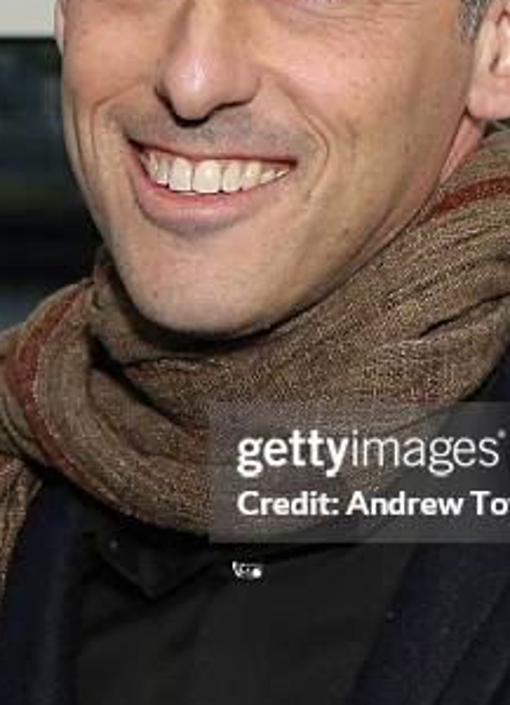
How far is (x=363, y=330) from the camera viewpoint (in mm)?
1596

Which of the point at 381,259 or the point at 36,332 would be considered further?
the point at 36,332

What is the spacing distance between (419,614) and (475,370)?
176 mm

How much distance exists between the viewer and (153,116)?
155 centimetres

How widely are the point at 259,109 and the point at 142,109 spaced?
0.28ft

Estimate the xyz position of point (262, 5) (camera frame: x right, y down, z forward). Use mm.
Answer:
(4, -222, 1508)

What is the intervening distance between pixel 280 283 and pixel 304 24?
17 centimetres

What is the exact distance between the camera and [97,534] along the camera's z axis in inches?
72.0

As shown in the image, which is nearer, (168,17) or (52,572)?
(168,17)

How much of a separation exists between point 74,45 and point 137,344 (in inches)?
9.1

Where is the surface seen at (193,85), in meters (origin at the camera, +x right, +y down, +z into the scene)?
(-0.04, -0.17, 1.49)

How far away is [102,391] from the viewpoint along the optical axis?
1.81 m

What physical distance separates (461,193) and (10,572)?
507 mm

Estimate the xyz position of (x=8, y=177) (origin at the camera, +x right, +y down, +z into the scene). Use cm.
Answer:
(-26, -18, 249)

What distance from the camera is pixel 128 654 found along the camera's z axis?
1780mm

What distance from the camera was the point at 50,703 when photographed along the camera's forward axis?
1.74m

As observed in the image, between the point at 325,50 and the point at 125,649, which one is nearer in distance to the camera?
the point at 325,50

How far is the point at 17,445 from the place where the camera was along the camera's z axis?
6.26 feet

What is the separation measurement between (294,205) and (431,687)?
325 mm

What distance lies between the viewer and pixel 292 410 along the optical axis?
64.3 inches

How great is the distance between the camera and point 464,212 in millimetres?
1630
